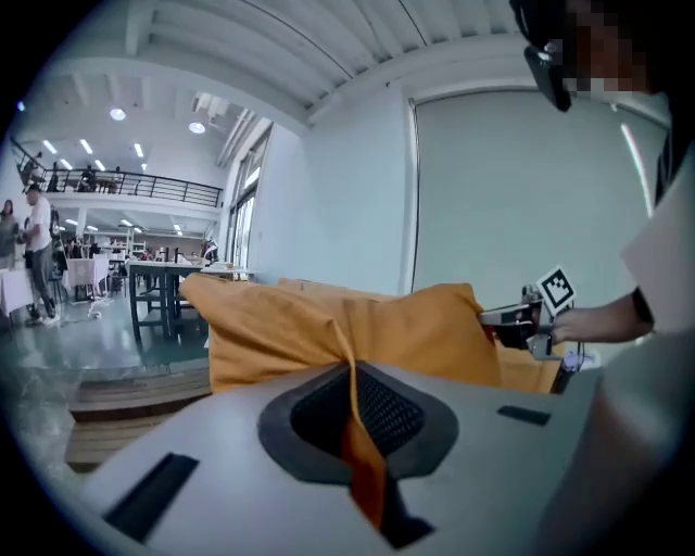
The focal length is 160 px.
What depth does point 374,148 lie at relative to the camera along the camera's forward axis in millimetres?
980

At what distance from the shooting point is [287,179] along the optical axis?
5.624 ft

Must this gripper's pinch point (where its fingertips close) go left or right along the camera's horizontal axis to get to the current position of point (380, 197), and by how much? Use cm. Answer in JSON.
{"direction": "right", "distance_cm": 19.0}

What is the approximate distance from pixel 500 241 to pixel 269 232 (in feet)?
7.368

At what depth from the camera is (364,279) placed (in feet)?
3.390

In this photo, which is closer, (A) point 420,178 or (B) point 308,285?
(A) point 420,178

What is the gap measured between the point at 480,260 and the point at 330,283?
99.8cm

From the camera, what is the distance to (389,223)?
924 millimetres

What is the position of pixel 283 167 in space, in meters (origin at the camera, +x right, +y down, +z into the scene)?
(-0.843, -1.420, 1.799)

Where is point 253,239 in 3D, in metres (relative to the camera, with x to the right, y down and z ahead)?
(-1.496, -0.594, 2.310)

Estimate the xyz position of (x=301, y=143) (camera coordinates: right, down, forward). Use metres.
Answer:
(-0.566, -1.584, 1.576)

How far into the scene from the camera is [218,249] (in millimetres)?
4564

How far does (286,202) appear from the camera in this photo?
169.5 centimetres

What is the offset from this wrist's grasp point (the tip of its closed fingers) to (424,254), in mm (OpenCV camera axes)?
(469, -198, 871)

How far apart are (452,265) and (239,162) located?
7.075m

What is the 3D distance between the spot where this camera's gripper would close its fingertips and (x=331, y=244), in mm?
1164

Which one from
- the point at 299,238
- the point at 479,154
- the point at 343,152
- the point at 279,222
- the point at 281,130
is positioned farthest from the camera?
the point at 281,130

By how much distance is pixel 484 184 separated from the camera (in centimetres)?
73.3

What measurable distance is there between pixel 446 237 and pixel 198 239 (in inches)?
314.10

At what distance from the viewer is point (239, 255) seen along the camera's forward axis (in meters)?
3.966

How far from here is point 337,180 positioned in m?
1.201

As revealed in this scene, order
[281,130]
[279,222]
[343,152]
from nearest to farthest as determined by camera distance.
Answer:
[343,152], [279,222], [281,130]

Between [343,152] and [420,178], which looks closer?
[420,178]

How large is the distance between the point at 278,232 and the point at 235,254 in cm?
349.3

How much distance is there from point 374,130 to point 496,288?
4.406ft

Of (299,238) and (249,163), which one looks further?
(249,163)
